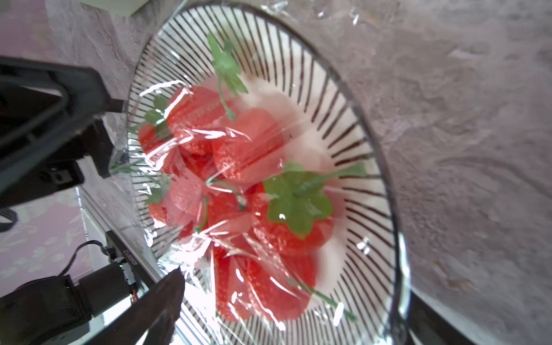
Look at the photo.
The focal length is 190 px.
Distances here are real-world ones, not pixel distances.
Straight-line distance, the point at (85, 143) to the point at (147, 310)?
Straight line: 6.5 in.

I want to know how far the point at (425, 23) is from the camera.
It's about 2.9 in away.

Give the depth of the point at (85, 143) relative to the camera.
That's 6.4 in.

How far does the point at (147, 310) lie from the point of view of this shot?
Maybe 2.7 in.

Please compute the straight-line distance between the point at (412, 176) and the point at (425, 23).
Around 2.3 in, point to point.

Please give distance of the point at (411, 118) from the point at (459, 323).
Approximately 3.6 in.

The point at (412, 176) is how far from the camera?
About 3.4 in.

